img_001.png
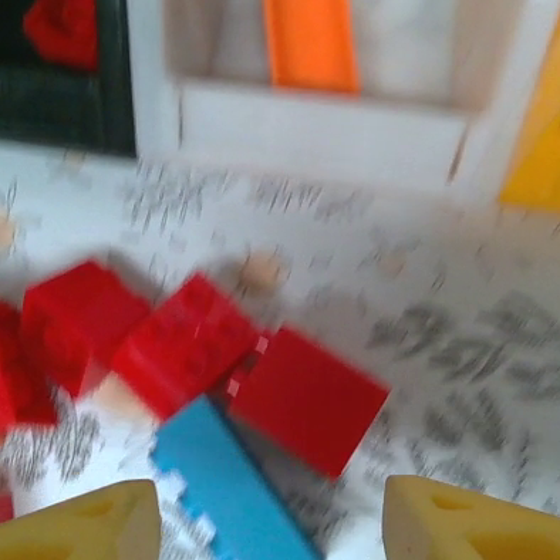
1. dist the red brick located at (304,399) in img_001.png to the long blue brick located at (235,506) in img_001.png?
0.036 m
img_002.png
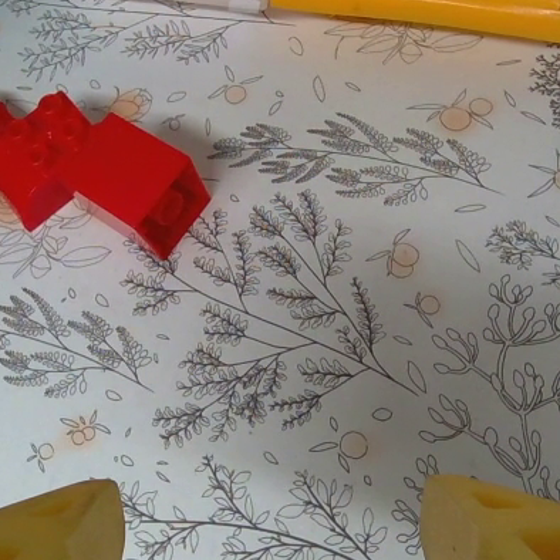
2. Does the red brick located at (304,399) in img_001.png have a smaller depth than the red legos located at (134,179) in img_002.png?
Yes
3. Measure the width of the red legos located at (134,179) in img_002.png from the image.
0.031 m
